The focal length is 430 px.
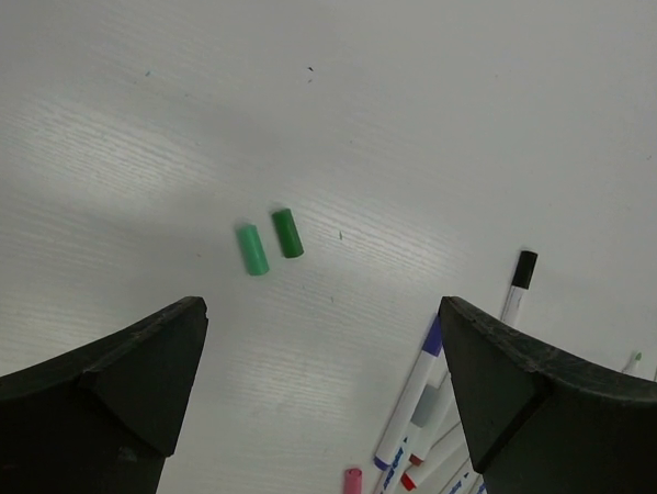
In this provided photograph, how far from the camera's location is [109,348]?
3.81 inches

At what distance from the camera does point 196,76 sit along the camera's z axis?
25.0 centimetres

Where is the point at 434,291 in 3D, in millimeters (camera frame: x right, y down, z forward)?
(79, 33, 316)

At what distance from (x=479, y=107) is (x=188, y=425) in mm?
296

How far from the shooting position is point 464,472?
1.108ft

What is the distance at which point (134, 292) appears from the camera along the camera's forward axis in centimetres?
24.9

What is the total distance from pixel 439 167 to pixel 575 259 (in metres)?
0.157

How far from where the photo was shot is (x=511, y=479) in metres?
0.088

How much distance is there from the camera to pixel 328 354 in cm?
29.2

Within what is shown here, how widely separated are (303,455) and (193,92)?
0.800 ft

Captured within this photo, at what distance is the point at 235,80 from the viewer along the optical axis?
257 millimetres

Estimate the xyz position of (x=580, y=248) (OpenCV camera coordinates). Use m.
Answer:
(0.217, 0.001, 0.360)

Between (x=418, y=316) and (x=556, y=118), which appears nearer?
(x=418, y=316)

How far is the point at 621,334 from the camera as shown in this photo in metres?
0.387

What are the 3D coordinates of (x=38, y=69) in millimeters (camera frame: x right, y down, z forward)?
(-149, -91, 224)

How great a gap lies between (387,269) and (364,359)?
6.6cm

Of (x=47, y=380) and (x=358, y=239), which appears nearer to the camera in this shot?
(x=47, y=380)

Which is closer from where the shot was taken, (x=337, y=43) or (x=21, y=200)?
(x=21, y=200)

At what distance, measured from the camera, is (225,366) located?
0.270 metres

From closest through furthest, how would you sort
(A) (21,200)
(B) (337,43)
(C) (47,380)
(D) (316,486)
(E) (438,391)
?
(C) (47,380) < (A) (21,200) < (B) (337,43) < (D) (316,486) < (E) (438,391)

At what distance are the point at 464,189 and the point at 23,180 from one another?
27.5 centimetres

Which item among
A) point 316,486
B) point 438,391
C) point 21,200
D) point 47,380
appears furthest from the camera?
point 438,391

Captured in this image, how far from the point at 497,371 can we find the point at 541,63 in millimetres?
316
